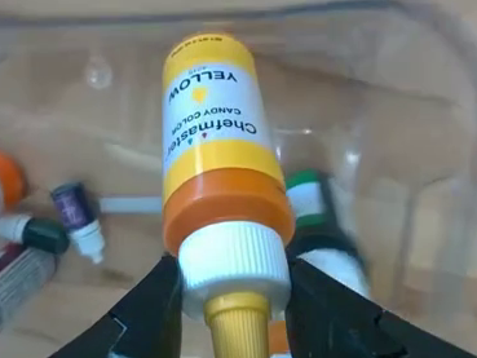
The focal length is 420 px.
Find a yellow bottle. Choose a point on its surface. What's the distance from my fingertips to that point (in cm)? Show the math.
Where the fingertips would meet: at (241, 283), depth ≈ 10.9 cm
Yellow bottle: at (210, 102), depth ≈ 11.9 cm
Forward = object depth − fingertip depth = 11.9 − 10.9 = 1.0 cm
Right of the fingertips ≈ -0.8 cm
Down from the fingertips ≈ -4.9 cm
Total distance = √(forward² + right² + down²) = √(1.0² + (-0.8)² + (-4.9)²) = 5.1 cm
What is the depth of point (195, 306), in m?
0.10
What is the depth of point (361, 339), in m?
0.07
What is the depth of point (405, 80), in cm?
19.5
